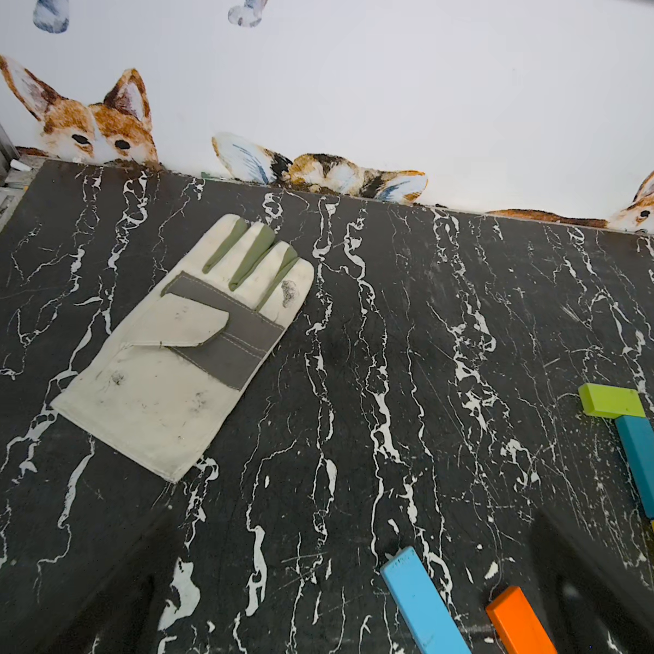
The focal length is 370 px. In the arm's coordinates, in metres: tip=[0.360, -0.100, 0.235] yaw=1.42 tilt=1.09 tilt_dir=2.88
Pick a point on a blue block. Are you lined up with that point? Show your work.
Blue block: at (407, 580)
Where the gripper would land if it went straight down: (293, 570)
Error right in the image ≈ 0.083 m
Error up in the image ≈ -0.006 m
Image right, in the arm's axes = (cos(yaw), sin(yaw)) = (cos(1.42), sin(1.42)) = (0.150, 0.989)
Image up, in the arm's axes = (-sin(yaw), cos(yaw)) = (-0.989, 0.150)
Move = error right × image right + error up × image up = 0.083 × (0.150, 0.989) + (-0.006) × (-0.989, 0.150) = (0.018, 0.081) m
Target = tip + move = (0.360, -0.100) + (0.018, 0.081) = (0.378, -0.019) m
Distance to move = √(0.018² + 0.081²) = 0.083 m
Lined up (within 0.02 m)? 0.083 ≥ 0.02, so no
